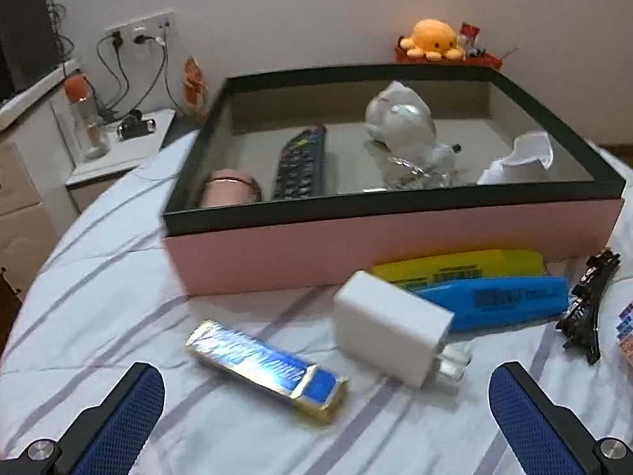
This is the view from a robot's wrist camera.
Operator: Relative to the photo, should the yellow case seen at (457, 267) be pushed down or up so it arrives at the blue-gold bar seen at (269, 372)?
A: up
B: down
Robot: B
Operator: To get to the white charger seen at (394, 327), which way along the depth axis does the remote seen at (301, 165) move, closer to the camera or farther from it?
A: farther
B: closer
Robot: B
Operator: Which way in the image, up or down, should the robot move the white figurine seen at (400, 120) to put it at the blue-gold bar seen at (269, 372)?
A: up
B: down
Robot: B
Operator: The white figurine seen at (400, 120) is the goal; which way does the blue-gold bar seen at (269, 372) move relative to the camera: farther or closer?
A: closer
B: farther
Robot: B
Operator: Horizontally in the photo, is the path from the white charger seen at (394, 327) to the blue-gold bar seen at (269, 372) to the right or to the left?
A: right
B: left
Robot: B
